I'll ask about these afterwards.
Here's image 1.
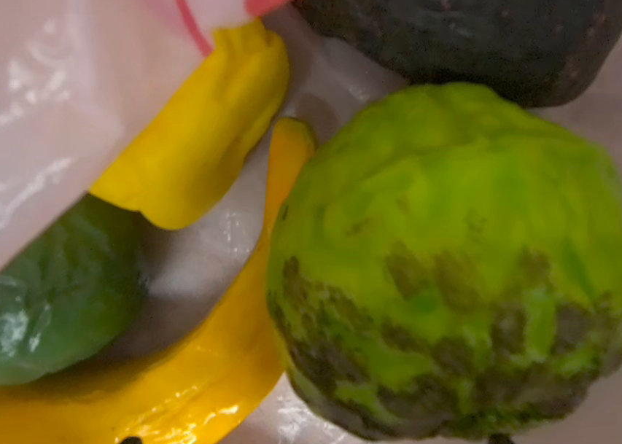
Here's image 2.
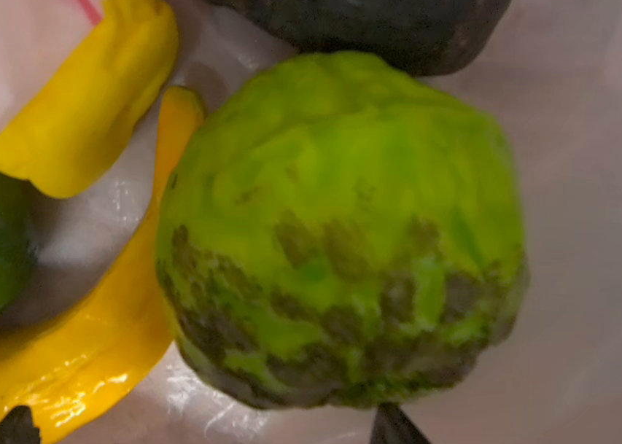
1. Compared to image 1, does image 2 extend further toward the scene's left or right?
Right.
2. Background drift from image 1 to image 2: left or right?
Left.
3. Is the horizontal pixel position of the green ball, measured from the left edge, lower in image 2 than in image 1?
Yes.
